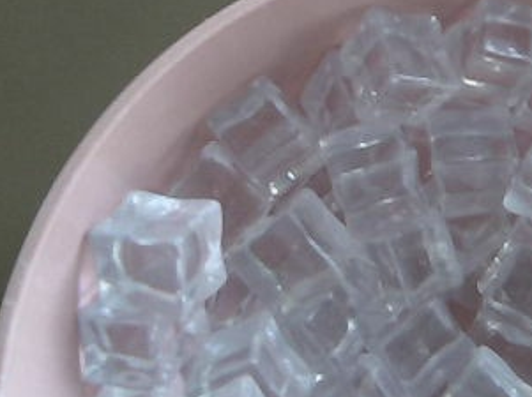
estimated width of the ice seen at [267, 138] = 3 cm
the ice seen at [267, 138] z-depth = 21 cm
